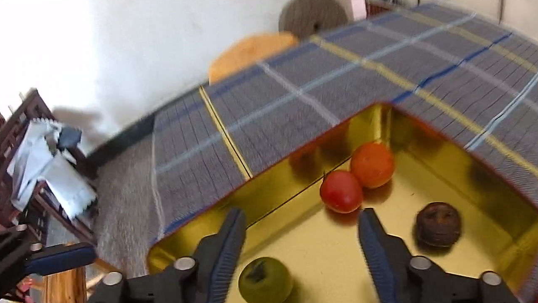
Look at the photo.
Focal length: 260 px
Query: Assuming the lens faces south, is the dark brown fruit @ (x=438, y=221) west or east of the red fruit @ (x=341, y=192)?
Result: west
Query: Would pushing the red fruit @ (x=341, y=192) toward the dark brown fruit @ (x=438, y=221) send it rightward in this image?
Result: yes
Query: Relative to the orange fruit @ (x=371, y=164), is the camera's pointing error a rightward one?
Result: no
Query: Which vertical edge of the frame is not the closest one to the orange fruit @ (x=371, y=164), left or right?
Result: left
